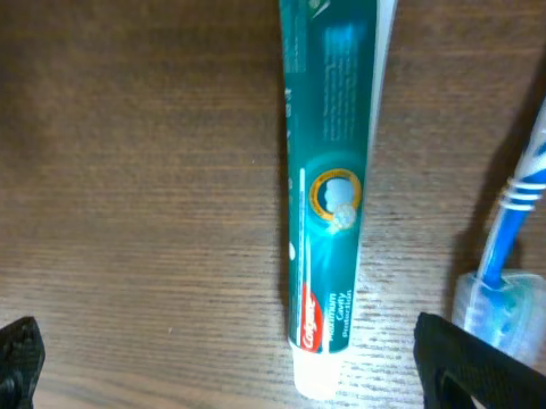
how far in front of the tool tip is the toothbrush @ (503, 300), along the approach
Something like 2.1 centimetres.

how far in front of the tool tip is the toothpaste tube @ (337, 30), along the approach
Something like 3.5 centimetres.

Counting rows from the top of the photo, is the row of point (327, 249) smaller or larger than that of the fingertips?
The row number is smaller for point (327, 249).

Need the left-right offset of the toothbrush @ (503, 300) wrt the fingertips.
Roughly 9.0 centimetres right for the toothbrush @ (503, 300).

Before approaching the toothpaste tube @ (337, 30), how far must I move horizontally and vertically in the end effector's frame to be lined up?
The in-plane displacement from the gripper axis to the toothpaste tube @ (337, 30) amounts to 3.1 centimetres right and 7.2 centimetres up.

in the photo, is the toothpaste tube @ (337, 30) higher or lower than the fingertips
The toothpaste tube @ (337, 30) is higher in the photo.

